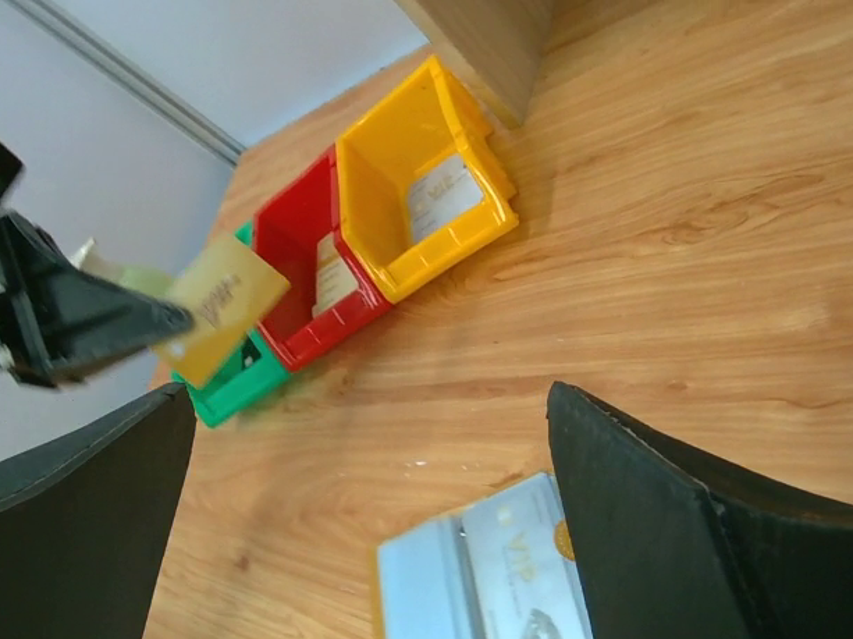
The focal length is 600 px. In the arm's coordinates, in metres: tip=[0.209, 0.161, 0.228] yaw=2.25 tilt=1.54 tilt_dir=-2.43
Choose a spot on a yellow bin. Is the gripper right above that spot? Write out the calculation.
Yellow bin: at (425, 187)
Spot straight below the gripper: (684, 578)
Offset right in the picture ≈ -0.119 m
Offset up in the picture ≈ 0.367 m
Picture right, in the arm's axes = (cos(yaw), sin(yaw)) = (cos(2.25), sin(2.25)) = (-0.628, 0.778)
Picture up, in the arm's axes = (-sin(yaw), cos(yaw)) = (-0.778, -0.628)
Move = offset right × picture right + offset up × picture up = -0.119 × (-0.628, 0.778) + 0.367 × (-0.778, -0.628) = (-0.211, -0.323) m
Goal = tip + move = (0.209, 0.161) + (-0.211, -0.323) = (-0.002, -0.162) m
Length of the move = √((-0.211)² + (-0.323)²) = 0.386 m
Lined up (within 0.02 m)? 0.386 ≥ 0.02, so no
